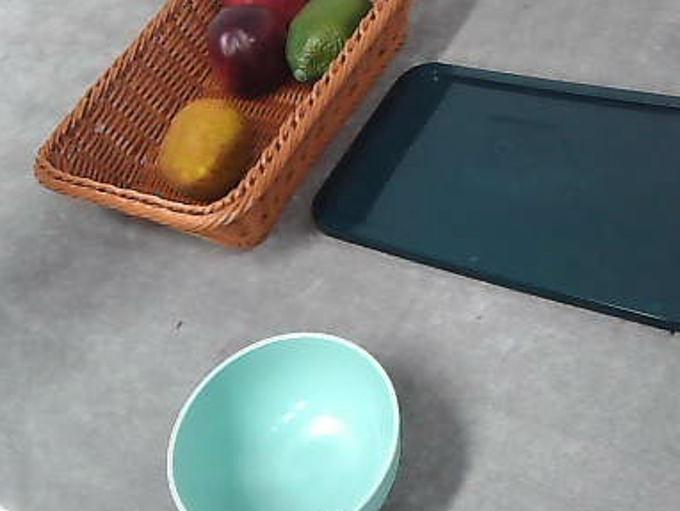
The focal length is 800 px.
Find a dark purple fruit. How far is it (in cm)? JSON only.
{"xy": [246, 47], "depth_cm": 57.9}
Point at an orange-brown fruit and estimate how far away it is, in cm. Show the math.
Pixel: (205, 143)
Edge pixels: (169, 185), (243, 110)
Size in pixels = √((243 - 169)² + (185 - 110)²) = 105 px
Real size ≈ 7.2 cm
Depth = focal length · real size / size in pixels = 800 · 7.2 / 105 = 54.9 cm
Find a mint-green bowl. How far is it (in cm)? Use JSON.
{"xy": [287, 442], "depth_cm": 44.4}
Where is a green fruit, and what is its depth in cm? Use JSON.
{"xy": [324, 32], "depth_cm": 55.8}
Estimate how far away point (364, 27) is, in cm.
54.0
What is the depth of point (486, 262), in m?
0.477
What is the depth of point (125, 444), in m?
0.486
